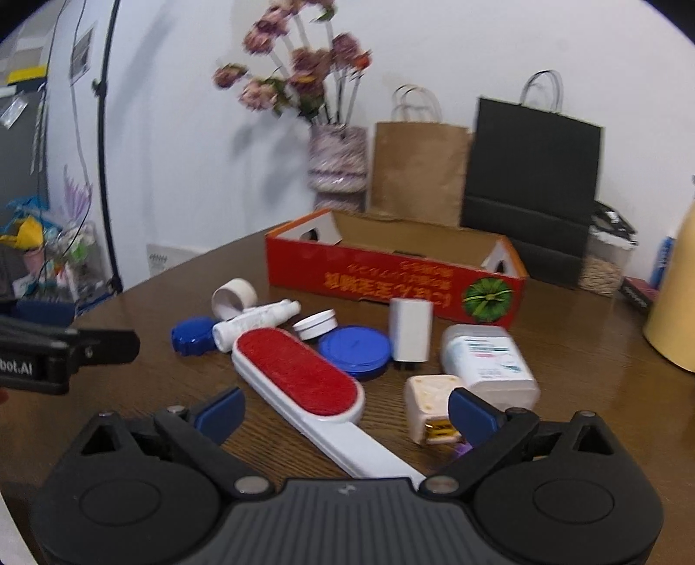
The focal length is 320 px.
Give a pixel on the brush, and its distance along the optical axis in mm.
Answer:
(300, 374), 233 mm

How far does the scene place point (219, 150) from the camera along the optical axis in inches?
33.22

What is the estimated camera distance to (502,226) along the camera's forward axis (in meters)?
0.538

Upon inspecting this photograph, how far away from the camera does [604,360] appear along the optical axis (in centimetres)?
31.2

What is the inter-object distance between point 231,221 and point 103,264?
112.1cm

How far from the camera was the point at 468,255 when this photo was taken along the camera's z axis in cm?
55.0

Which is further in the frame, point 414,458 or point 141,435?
point 414,458

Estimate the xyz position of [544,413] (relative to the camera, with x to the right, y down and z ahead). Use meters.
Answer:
(0.175, 0.090, 0.242)

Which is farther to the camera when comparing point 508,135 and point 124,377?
point 508,135

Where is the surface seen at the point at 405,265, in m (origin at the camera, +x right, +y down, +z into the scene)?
(0.065, -0.055, 0.363)

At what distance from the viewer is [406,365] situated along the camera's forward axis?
295 millimetres

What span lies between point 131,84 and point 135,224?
0.645 m

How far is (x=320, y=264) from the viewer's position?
398mm

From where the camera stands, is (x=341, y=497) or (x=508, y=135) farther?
(x=508, y=135)

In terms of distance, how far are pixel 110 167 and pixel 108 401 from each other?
1472mm

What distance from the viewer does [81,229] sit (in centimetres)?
123.4

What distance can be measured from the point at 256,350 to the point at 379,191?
53.0cm

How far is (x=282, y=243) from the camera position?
40.0 centimetres
